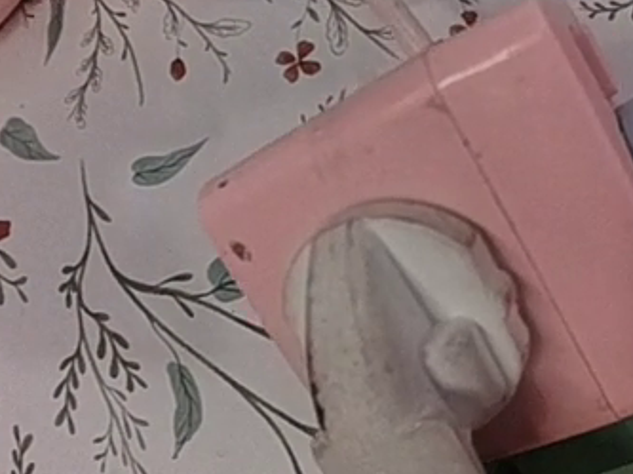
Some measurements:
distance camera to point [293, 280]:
9.1 cm
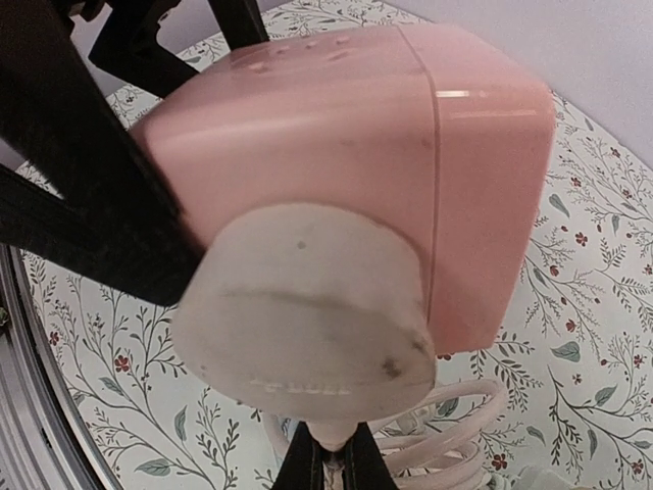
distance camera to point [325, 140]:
4.1 cm
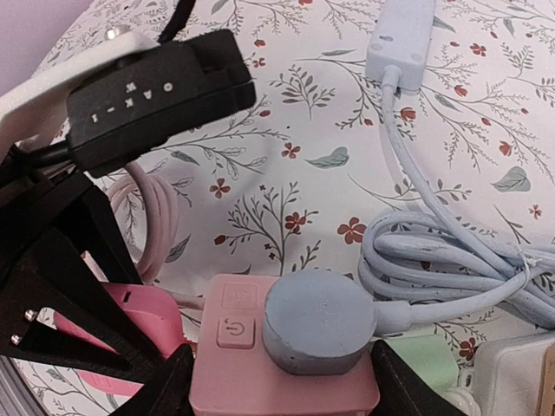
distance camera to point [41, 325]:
9.0 cm
